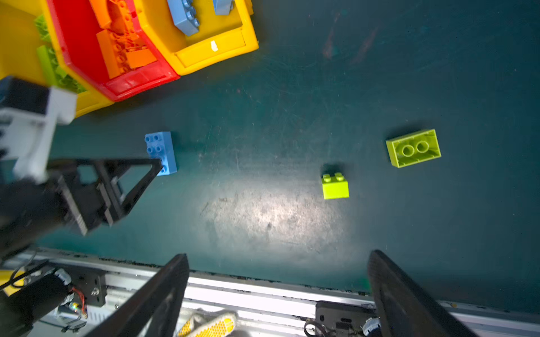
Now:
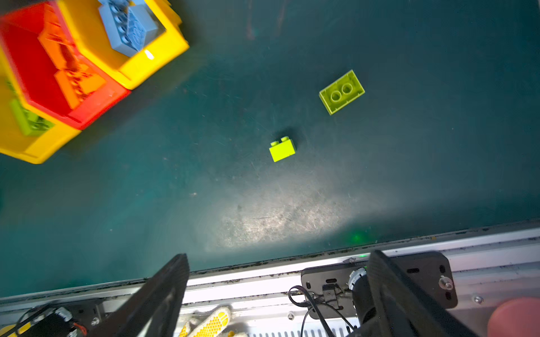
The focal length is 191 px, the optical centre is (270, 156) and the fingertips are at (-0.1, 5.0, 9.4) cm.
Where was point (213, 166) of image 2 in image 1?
[252, 177]
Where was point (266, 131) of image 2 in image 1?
[317, 160]
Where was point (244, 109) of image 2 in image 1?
[299, 130]
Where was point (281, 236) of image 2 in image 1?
[306, 265]
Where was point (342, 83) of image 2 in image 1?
[418, 140]
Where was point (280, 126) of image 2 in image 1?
[334, 159]
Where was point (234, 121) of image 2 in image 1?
[285, 139]
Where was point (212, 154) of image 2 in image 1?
[253, 166]
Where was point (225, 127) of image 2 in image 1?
[273, 142]
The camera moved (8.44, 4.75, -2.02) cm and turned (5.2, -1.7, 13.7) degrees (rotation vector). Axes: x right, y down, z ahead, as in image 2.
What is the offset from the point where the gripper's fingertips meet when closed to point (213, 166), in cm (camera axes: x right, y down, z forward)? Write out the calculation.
Match in image 1: (252, 177)
Lens distortion: small
Corrected for the turn = (252, 177) rotated by (-5.2, 1.7, -13.7) degrees = (265, 198)
Disparity in x = 265 - 213 = 52 px
Pixels from centre = 265 - 270 = -5 px
Depth = (focal length * move right - pixels from centre * move ahead) / disparity = (191 * 8.44 - (-5) * (-2.02)) / 52 = (1612.04 - 10.1) / 52 = 1601.94 / 52 = 30.8 cm
Right of the camera = (x - centre x) * depth / focal length = (213 - 270) * 30.8 / 191 = -9.2 cm
Down from the camera = (y - centre y) * depth / focal length = (166 - 156) * 30.8 / 191 = 1.6 cm
Offset = (right, down, depth) - fingertips = (-9.2, 1.6, 30.8) - (-0.1, 5.0, 9.4) = (-9.1, -3.4, 21.4) cm
Between the fingers? no
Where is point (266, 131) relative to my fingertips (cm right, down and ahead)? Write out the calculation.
Match in image 1: (317, 160)
Lens distortion: small
Corrected for the turn = (317, 160) rotated by (-5.2, 1.7, -13.7) degrees = (325, 165)
Disparity in x = 325 - 266 = 59 px
Pixels from centre = 325 - 270 = 55 px
Depth = (focal length * move right - pixels from centre * move ahead) / disparity = (191 * 8.44 - 55 * (-2.02)) / 59 = (1612.04 - (-111.1)) / 59 = 1723.14 / 59 = 29.2 cm
Right of the camera ~ -0.6 cm
Down from the camera ~ -3.5 cm
Offset = (right, down, depth) - fingertips = (-0.6, -3.5, 29.2) - (-0.1, 5.0, 9.4) = (-0.5, -8.5, 19.8) cm
Between the fingers? no
